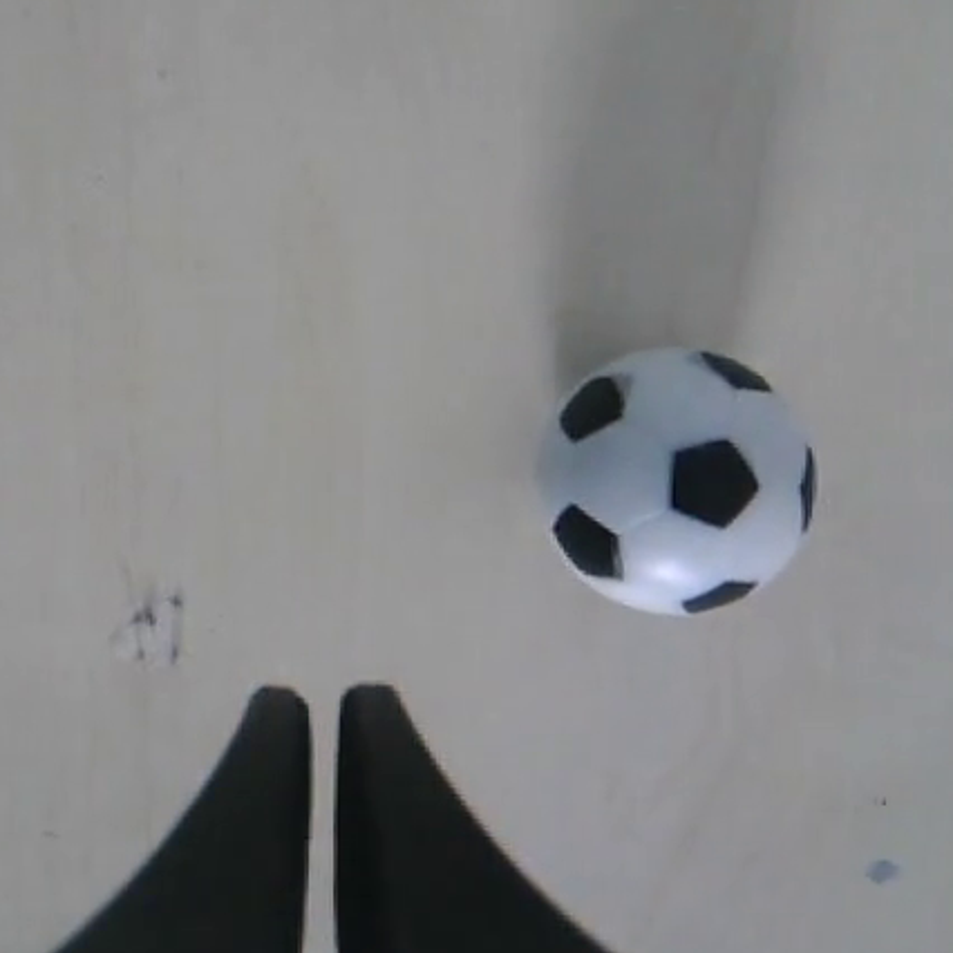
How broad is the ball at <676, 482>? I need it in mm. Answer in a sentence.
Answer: The ball at <676, 482> measures 33mm across.
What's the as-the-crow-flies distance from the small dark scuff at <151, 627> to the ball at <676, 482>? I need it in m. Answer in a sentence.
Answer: The 3D distance between the small dark scuff at <151, 627> and the ball at <676, 482> comes to 0.081m.
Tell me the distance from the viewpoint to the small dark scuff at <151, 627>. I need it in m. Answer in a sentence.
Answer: The small dark scuff at <151, 627> lies at roughly 0.169m from the camera.
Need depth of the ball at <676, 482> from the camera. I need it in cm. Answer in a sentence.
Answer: The camera is separated from the ball at <676, 482> by 13.3cm.
